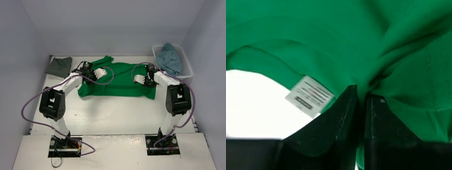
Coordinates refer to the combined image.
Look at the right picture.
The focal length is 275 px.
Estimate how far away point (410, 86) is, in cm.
13.7
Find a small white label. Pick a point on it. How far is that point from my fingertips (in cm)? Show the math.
Where the fingertips would meet: at (362, 92), depth ≈ 14.9 cm
Small white label: at (310, 95), depth ≈ 23.3 cm
Forward = object depth - fingertip depth = 23.3 - 14.9 = 8.4 cm
Right of the fingertips ≈ -4.7 cm
Down from the fingertips ≈ 1.2 cm
Distance = √(forward² + right² + down²) = √(8.4² + (-4.7)² + 1.2²) = 9.7 cm
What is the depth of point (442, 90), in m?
0.139
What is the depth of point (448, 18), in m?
0.156
